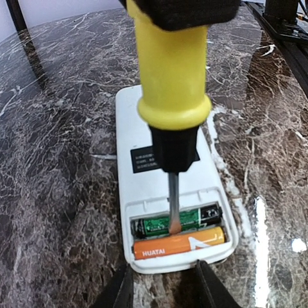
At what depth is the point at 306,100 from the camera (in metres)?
0.17

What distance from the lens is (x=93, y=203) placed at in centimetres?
12.8

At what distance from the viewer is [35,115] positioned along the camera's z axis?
197mm

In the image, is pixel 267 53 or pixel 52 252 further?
pixel 267 53

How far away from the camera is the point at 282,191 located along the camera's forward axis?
11.7cm

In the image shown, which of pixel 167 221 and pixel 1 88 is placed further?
pixel 1 88

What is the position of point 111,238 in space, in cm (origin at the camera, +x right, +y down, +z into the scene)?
(-2.3, 4.6, 11.2)

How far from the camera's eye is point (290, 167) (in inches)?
5.02

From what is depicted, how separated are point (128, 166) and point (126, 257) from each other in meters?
0.05

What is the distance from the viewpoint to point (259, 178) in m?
0.13

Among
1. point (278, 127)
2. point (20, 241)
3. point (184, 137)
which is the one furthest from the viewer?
point (278, 127)

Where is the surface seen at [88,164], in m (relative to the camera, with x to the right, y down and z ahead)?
(-0.045, 0.007, 0.148)

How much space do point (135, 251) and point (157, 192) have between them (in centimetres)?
3.1

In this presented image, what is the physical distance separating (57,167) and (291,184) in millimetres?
160

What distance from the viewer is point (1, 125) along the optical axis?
0.20 metres

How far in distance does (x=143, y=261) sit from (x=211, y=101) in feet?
0.45

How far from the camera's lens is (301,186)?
0.384 ft
